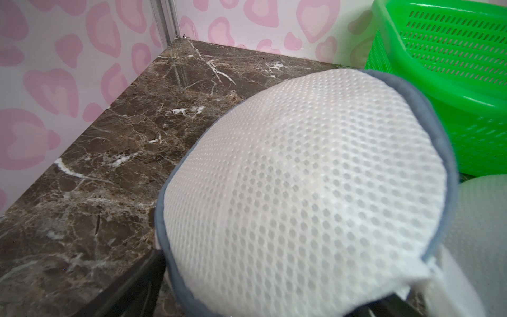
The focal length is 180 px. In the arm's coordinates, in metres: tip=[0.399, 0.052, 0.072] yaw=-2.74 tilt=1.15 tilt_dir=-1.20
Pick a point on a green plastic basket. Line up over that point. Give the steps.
Green plastic basket: pixel (441, 41)
Spot straight below the gripper: (244, 275)
Offset right in the image ≈ 0.293 m
Offset up in the image ≈ 0.272 m
Image right, in the arm's axes = (cos(yaw), sin(yaw)) = (cos(-2.74), sin(-2.74)) = (-0.920, -0.391)
Image up, in the arm's axes = (-sin(yaw), cos(yaw)) = (0.391, -0.920)
Move = offset right × image right + offset up × image up = 0.293 × (-0.920, -0.391) + 0.272 × (0.391, -0.920) = (-0.163, -0.365) m
Goal = tip + move = (0.399, 0.052) + (-0.163, -0.365) = (0.236, -0.313) m
Length of the move = √((-0.163)² + (-0.365)²) = 0.400 m
Lined up before moving (within 0.02 m)? 0.400 ≥ 0.02, so no
